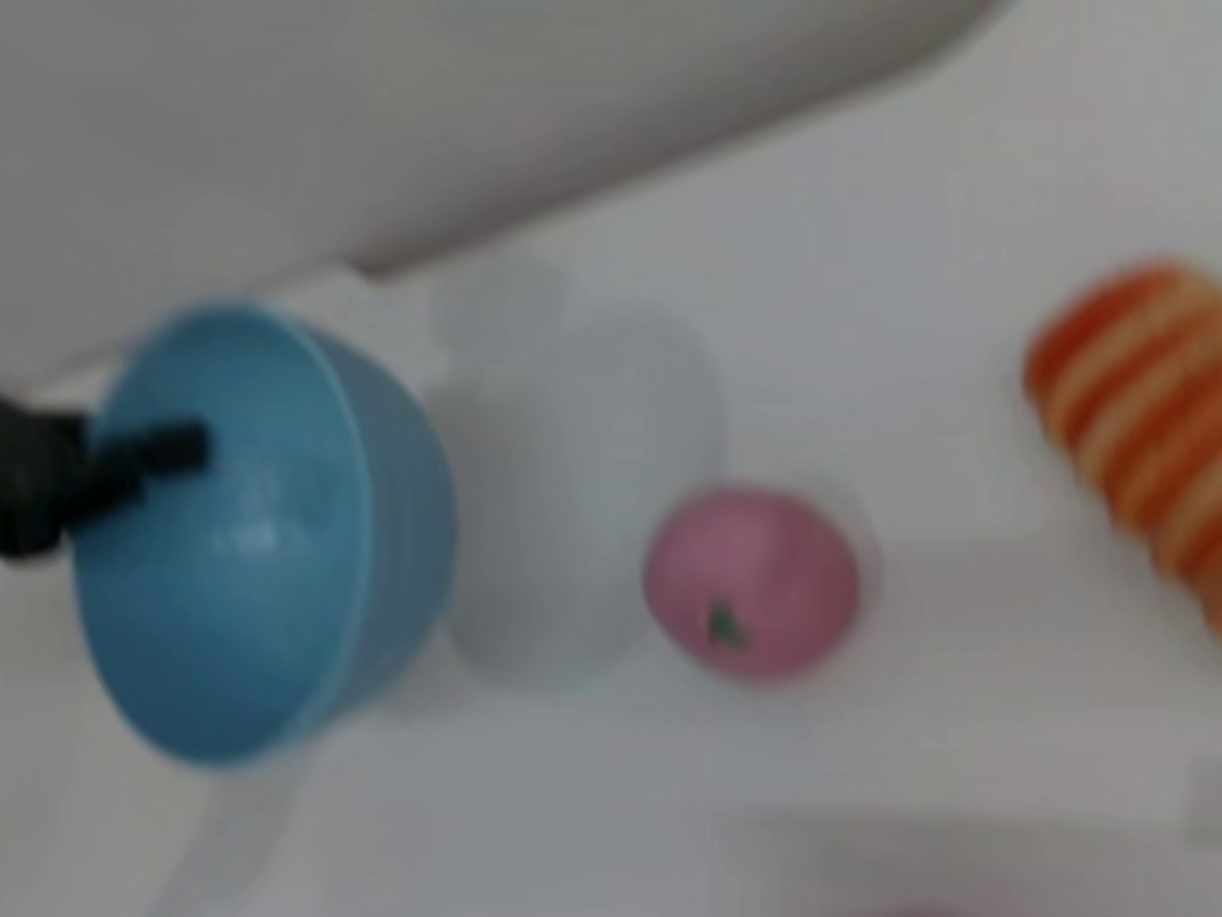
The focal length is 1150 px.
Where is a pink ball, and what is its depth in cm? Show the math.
Location: (753, 581)
Endpoints: (668, 519), (836, 645)
Size in the image = sqrt((836 - 668)^2 + (645 - 519)^2) = 210 px
Actual size ≈ 6.3 cm
Depth = focal length * actual size / size in the image = 1150 * 6.3 / 210 = 34.5 cm
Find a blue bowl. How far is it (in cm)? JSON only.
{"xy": [273, 581], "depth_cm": 43.5}
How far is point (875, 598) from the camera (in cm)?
35.6
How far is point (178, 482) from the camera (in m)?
0.43
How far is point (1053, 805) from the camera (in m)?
0.30
